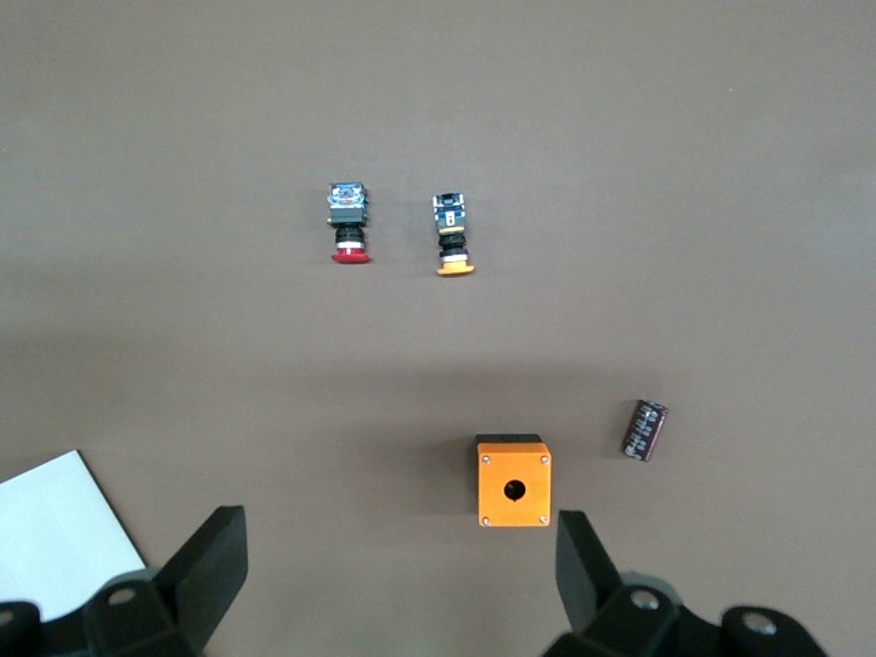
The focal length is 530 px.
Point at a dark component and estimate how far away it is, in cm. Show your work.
Pixel: (645, 431)
Edge pixels: (633, 458), (654, 403)
Size in pixels = √((654 − 633)² + (458 − 403)²) = 59 px
True size ≈ 6.3 cm
Distance from the camera = focal length × true size ÷ size in pixels = 530 × 6.3 ÷ 59 = 56.6 cm
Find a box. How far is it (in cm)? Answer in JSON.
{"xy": [515, 483], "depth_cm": 54.9}
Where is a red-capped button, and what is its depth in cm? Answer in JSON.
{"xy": [351, 222], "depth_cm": 53.7}
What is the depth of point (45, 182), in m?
0.561
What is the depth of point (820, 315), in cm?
57.2
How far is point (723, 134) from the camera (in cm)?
55.0
